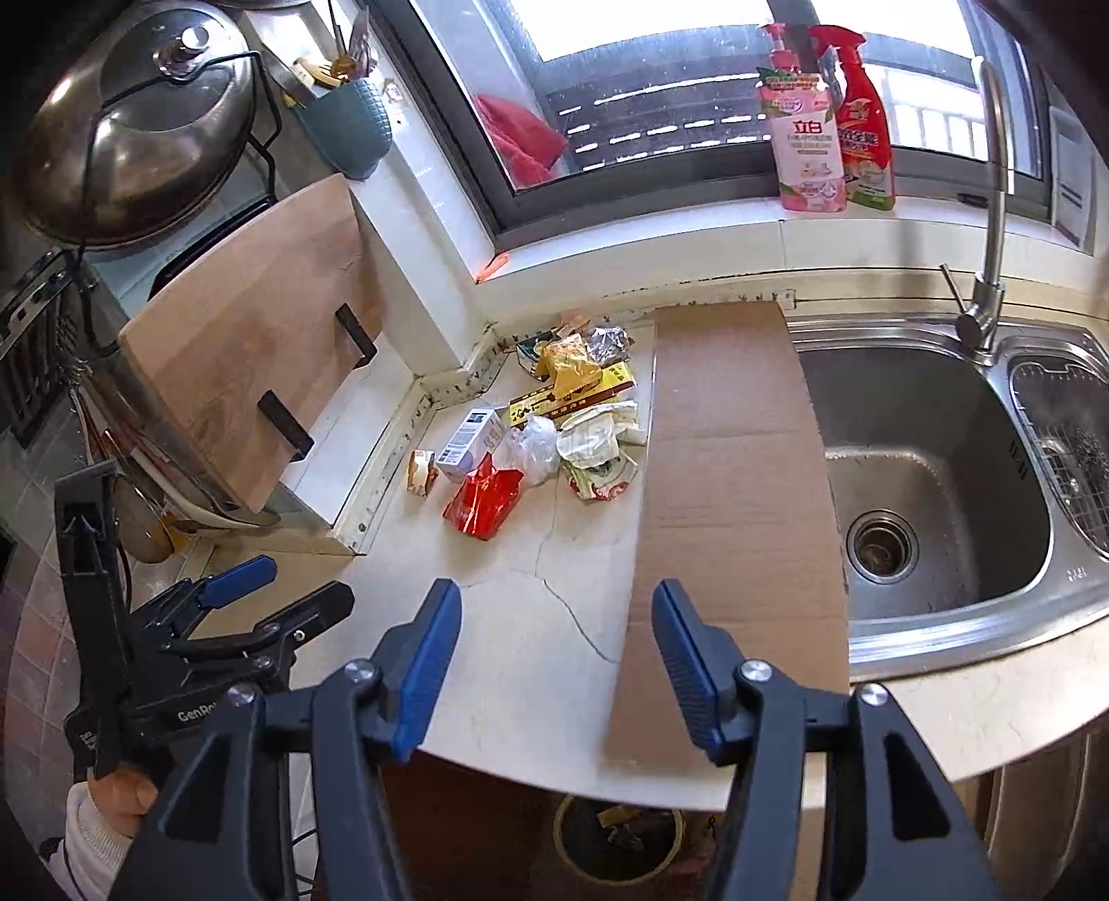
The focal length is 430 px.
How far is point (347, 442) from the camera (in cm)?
48.2
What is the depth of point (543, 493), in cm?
42.0
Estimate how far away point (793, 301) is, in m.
0.466
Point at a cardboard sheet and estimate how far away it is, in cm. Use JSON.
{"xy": [737, 520], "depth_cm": 31.4}
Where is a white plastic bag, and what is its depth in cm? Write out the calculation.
Location: (533, 445)
Edges: (530, 414), (530, 486)
Apparent span = 486 - 414 = 72 px
True span: about 7.0 cm
Depth = focal length * true span / apparent span = 430 * 7.0 / 72 = 41.8 cm
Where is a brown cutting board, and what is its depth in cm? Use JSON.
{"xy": [244, 324], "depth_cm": 27.7}
